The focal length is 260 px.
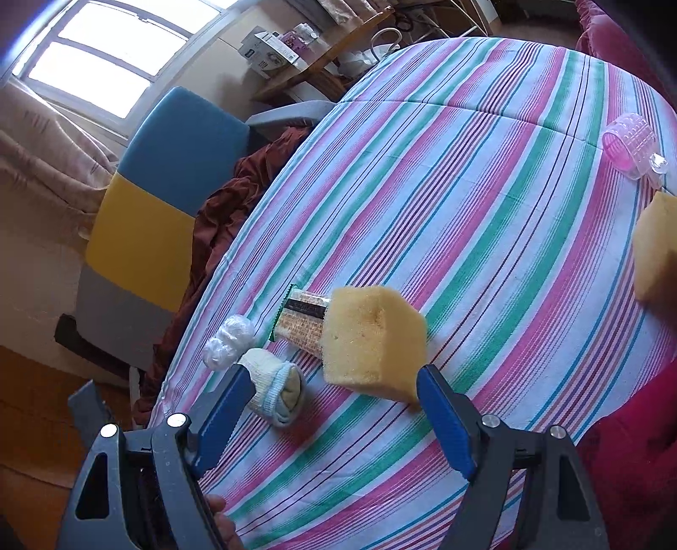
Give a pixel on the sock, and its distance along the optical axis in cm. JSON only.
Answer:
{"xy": [277, 391], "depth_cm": 19.2}

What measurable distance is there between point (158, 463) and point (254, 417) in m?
0.22

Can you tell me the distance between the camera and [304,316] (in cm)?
21.9

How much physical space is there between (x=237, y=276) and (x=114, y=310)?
86.7cm

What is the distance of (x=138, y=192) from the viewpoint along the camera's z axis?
66.3 cm

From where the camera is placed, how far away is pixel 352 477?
0.16 meters

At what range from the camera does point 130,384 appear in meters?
0.85

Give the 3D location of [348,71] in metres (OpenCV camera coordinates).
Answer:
(0.055, -0.780, 0.657)

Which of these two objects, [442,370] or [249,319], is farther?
[249,319]

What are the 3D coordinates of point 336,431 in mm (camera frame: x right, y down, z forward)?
(3, 108, 185)

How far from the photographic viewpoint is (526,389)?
0.11 metres

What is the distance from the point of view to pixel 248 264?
1.154 ft

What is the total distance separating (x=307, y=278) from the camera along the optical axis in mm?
266

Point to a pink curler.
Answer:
(630, 146)

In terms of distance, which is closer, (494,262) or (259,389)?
(494,262)

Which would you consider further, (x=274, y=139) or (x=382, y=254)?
(x=274, y=139)

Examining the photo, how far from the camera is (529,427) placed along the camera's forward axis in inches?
3.99

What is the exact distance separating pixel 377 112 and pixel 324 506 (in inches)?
17.55

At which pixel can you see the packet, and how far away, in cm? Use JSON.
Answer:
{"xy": [303, 319], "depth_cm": 21.9}

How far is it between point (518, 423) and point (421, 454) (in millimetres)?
65

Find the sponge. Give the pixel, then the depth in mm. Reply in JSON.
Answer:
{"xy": [375, 343], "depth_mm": 120}
